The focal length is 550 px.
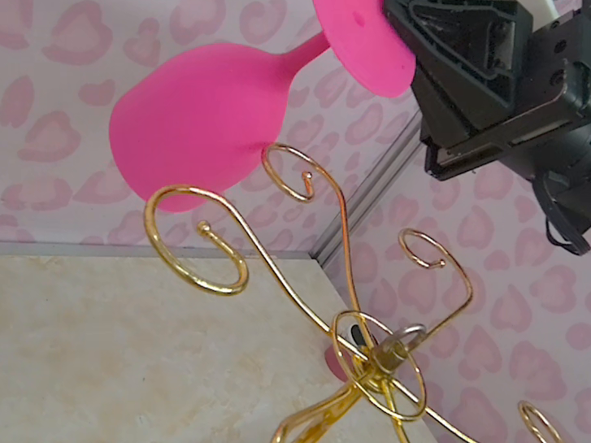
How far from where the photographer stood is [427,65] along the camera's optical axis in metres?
0.279

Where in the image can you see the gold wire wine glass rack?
(366,368)

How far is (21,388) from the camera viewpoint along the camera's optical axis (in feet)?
1.588

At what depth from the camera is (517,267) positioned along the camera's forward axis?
2.714ft

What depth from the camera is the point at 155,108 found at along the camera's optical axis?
0.308 meters

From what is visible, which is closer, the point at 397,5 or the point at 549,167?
the point at 397,5

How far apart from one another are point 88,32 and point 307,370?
476mm

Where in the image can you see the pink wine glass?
(197, 115)

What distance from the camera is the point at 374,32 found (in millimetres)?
262

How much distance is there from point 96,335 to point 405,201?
0.569 m

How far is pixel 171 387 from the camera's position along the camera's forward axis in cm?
58.7

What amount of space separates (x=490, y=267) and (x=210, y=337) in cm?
44.9

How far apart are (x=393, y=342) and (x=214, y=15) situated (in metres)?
0.445

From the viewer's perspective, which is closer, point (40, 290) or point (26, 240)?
point (40, 290)

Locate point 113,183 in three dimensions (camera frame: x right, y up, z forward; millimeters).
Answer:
(-222, 41, 656)

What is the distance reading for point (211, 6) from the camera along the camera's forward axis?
22.79 inches

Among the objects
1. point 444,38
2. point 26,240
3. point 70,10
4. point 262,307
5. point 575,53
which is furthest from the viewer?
point 262,307

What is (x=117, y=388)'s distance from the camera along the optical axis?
1.790 ft

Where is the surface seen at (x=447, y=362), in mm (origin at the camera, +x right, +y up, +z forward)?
(245, -219, 886)
